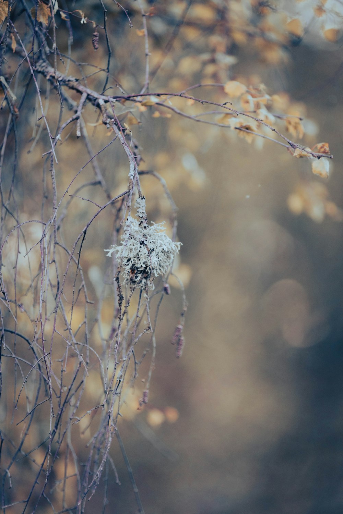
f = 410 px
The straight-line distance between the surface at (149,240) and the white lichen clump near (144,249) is 1.0 cm.
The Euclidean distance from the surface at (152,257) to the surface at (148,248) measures 1.3 cm.
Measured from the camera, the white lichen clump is 31.8 cm away.
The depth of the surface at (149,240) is 32.3 cm.
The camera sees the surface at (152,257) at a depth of 32.3 cm.
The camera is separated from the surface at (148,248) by 31.1 cm.
